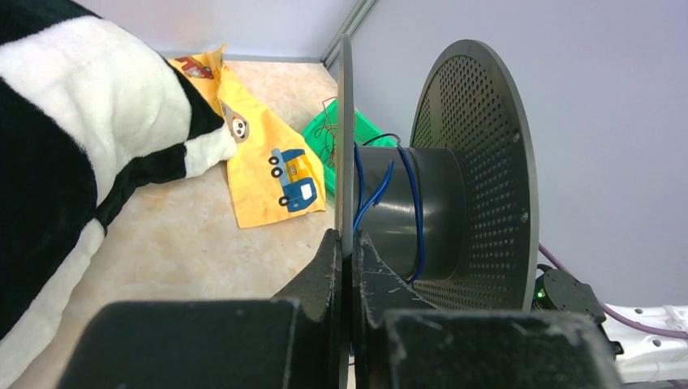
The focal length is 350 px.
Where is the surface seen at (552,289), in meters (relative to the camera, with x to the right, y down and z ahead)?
(0.192, 0.090, 0.329)

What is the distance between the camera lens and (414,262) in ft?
0.58

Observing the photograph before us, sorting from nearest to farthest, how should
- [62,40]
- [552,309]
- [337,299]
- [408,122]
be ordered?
[337,299] < [62,40] < [552,309] < [408,122]

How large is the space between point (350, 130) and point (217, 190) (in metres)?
0.43

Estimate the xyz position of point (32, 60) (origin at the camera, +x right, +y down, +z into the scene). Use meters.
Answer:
(-0.228, -0.097, 0.250)

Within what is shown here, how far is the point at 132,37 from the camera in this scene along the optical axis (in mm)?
344

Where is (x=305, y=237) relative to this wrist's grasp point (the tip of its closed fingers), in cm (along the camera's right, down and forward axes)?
(-6.9, 4.8, 40.1)

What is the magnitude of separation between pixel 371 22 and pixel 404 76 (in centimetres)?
16.0

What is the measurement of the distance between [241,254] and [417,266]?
34.6 cm

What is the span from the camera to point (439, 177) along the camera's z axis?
0.18 meters

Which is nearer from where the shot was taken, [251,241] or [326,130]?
[251,241]

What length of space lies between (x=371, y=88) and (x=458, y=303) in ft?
2.66

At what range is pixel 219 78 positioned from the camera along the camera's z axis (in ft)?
1.94

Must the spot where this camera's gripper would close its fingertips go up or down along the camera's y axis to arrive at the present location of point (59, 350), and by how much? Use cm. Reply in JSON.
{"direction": "down", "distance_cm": 12.1}

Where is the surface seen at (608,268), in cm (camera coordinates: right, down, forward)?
(52.3, 15.0, 70.1)

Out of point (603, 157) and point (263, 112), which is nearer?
point (263, 112)

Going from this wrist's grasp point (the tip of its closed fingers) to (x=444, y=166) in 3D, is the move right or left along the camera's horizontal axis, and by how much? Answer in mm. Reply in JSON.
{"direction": "right", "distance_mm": 49}

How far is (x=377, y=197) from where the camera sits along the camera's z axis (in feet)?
0.56

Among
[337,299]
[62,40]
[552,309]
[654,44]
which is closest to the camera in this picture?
[337,299]

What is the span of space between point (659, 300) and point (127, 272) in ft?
2.92

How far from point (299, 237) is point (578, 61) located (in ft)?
1.95

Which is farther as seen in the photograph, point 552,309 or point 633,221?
point 633,221

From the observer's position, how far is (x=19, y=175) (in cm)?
22.4

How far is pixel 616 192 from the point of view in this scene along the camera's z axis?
657mm

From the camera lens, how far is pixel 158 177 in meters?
0.41

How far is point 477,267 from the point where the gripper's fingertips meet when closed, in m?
0.06

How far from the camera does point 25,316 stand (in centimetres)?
24.6
